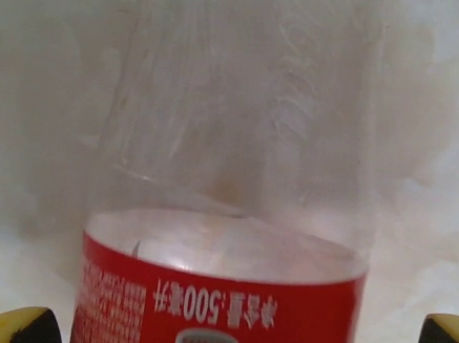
<question>Going sideways, which direction moves the gripper away from the bottle: right or left?</question>
<answer>right</answer>
<question>If the gripper has to get closer to the bottle, which way should it move vertically in the image, down or up?</question>
<answer>up</answer>
